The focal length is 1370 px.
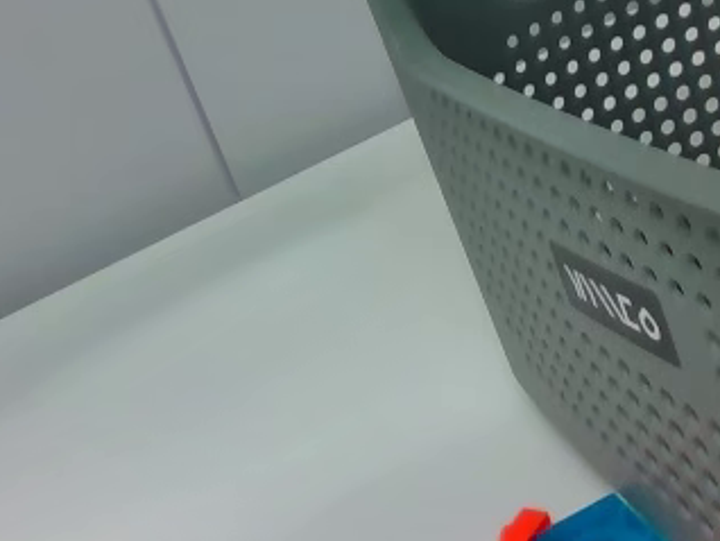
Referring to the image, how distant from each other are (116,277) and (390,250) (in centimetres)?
18.7

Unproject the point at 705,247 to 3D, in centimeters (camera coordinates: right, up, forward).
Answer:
(7.4, 0.5, 29.9)

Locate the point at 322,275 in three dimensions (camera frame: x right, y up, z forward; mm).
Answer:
(-19, -2, 693)

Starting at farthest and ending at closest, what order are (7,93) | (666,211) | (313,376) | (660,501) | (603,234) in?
(7,93) → (313,376) → (660,501) → (603,234) → (666,211)

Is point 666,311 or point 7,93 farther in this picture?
point 7,93

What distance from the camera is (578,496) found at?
1.553ft

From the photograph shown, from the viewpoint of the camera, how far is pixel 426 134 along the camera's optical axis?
1.485ft

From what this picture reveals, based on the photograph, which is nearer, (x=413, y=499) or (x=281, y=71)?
(x=413, y=499)

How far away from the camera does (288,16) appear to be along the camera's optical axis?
2.722 feet

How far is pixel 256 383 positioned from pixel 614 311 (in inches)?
11.13

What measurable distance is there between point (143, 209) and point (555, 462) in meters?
0.422

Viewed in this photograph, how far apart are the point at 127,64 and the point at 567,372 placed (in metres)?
0.451

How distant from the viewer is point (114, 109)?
32.27 inches

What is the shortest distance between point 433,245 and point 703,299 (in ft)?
1.210

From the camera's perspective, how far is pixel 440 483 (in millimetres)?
507

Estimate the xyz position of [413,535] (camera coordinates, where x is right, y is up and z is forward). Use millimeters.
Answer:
(18, -93, 486)

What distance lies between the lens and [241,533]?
52.4 cm

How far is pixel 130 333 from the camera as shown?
2.352 feet

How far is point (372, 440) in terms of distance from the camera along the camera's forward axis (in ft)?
1.795

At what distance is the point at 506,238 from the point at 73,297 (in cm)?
41.9

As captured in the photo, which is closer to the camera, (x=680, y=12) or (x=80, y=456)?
(x=680, y=12)

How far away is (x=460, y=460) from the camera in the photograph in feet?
1.685

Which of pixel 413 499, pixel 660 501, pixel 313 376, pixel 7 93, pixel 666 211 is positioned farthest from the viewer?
pixel 7 93
